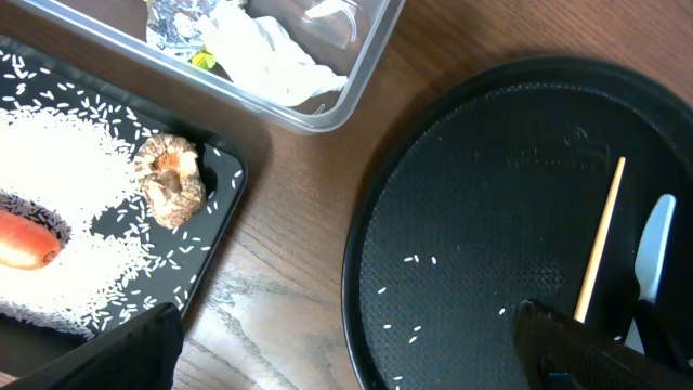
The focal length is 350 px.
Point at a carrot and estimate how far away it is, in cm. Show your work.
Position in the image: (29, 247)
Endpoints: (30, 221), (30, 269)
Span in pixels = 269 − 221 = 48 px
True span ≈ 3.1 cm
Distance = focal length × true span ÷ span in pixels = 350 × 3.1 ÷ 48 = 22.6 cm
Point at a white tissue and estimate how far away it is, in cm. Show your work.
Position in the image: (271, 68)
Endpoints: (242, 88), (287, 32)
Span in pixels = √((287 − 242)² + (88 − 32)²) = 72 px
True span ≈ 5.2 cm
Distance = focal length × true span ÷ span in pixels = 350 × 5.2 ÷ 72 = 25.3 cm
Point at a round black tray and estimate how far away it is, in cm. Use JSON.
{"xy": [484, 198], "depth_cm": 28.6}
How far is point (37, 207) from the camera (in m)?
0.247
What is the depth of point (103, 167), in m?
0.252
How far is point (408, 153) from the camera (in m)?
0.278
